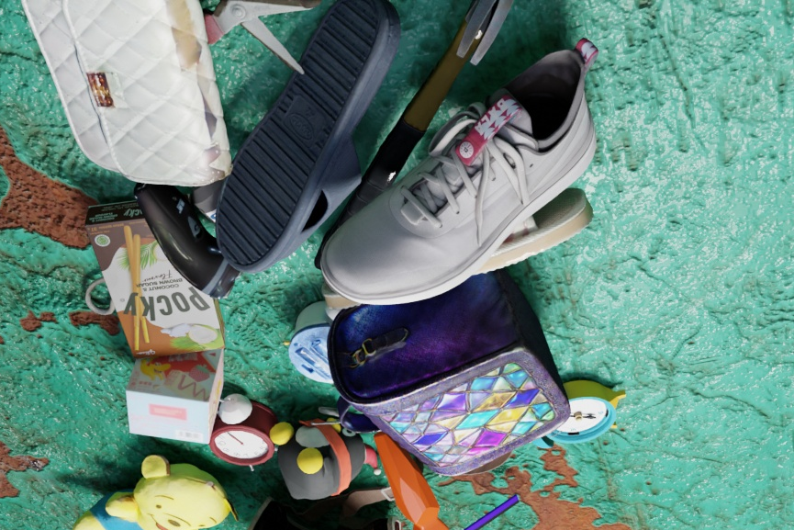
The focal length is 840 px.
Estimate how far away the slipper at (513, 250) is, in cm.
77.1
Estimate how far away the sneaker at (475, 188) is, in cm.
64.4
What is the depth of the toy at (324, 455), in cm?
102.9
